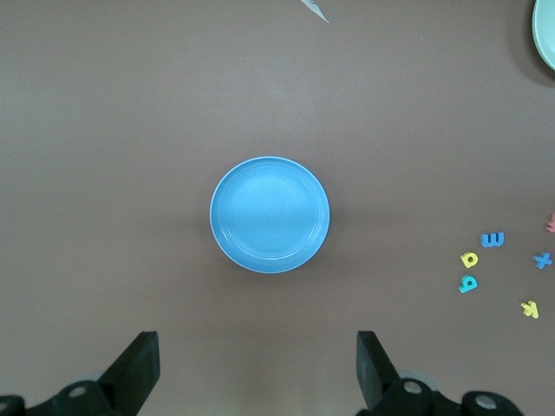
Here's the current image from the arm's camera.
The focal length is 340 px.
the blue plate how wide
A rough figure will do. about 20 centimeters
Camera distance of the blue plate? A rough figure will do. about 57 centimeters
